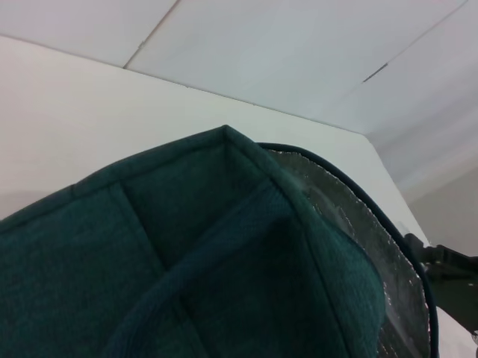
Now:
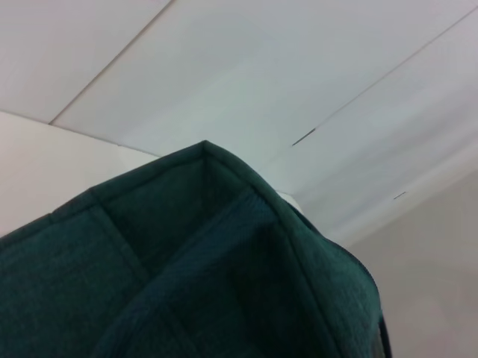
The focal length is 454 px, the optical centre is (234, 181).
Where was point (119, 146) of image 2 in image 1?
[186, 88]
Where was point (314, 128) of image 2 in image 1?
[385, 64]
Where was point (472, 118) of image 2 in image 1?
out of view
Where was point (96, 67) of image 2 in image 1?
[160, 12]
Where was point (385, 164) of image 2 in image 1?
[470, 100]
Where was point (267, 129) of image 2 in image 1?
[333, 66]
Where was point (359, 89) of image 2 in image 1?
[434, 20]
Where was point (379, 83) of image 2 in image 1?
[456, 12]
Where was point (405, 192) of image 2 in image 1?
out of view
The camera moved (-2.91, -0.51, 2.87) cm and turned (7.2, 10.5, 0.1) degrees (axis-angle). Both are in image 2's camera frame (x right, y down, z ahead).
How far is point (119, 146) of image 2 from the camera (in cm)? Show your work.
Same point in image 1: (186, 88)
Lens distortion: small
Without the rotation = (186, 88) rotated by (-7.2, -10.5, -0.1) degrees = (101, 144)
Shift in x = 101 - 119 = -18 px
Pixels from centre = 101 - 234 = -133 px
Depth = (focal length · move right - pixels from centre · move ahead) / shift = (454 · (-2.91) - (-133) · 2.87) / (-18) = (-1321.14 - (-381.71)) / (-18) = -939.43 / (-18) = 52.2 cm
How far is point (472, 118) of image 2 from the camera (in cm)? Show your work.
Same point in image 1: out of view, so can't triangulate
Depth by eye ≈ 102.3 cm
